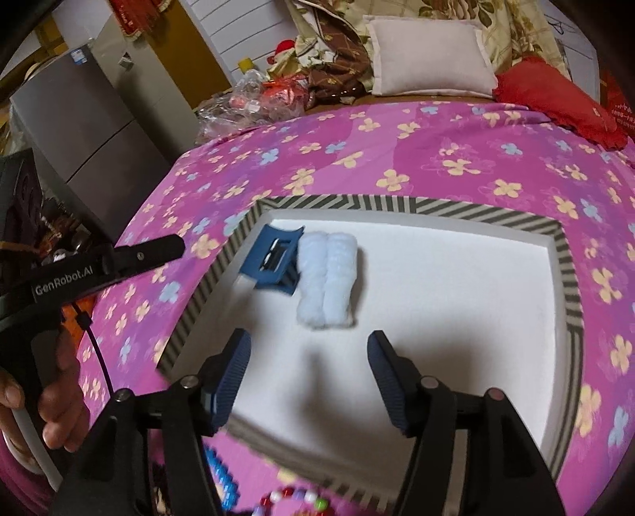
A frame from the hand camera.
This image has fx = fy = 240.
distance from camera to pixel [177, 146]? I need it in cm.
Its depth is about 136.2 centimeters.
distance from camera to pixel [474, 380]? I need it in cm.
Its depth is about 12.5 centimeters.
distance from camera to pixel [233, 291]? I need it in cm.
Its depth is about 25.8 centimeters.
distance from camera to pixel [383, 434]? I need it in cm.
Its depth is about 13.1 centimeters.
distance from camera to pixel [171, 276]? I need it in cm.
Its depth is about 33.3 centimeters.
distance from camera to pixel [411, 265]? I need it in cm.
Its depth is about 19.5 centimeters.
